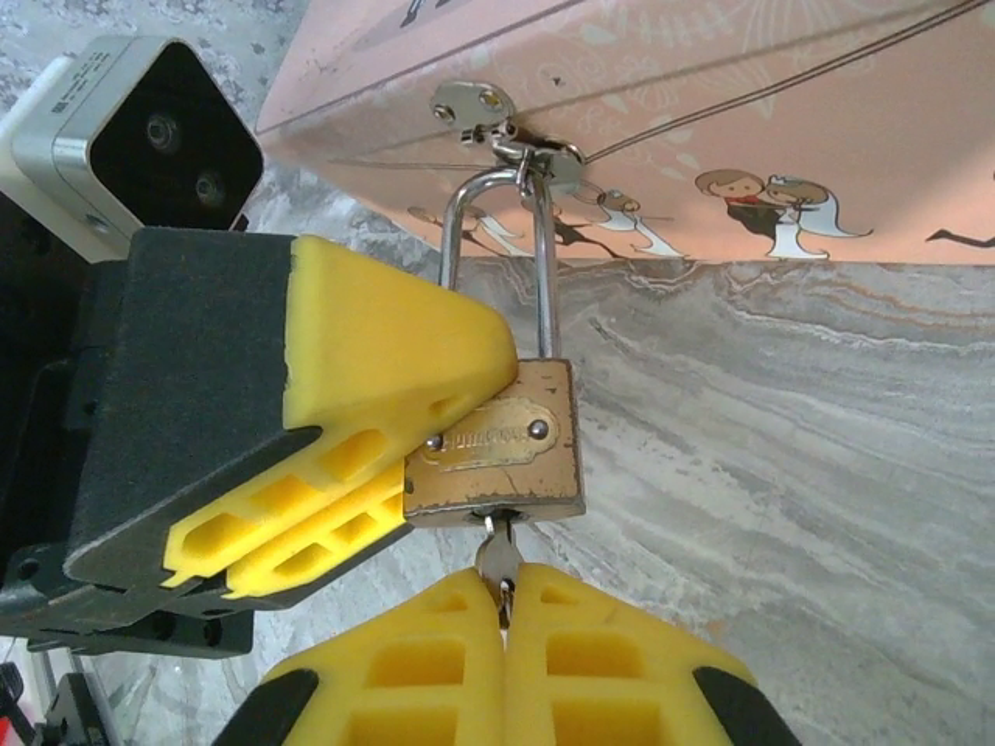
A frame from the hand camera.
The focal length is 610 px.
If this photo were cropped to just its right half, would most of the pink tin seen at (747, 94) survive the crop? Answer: yes
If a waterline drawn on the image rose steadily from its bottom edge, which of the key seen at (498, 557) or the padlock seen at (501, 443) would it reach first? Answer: the key
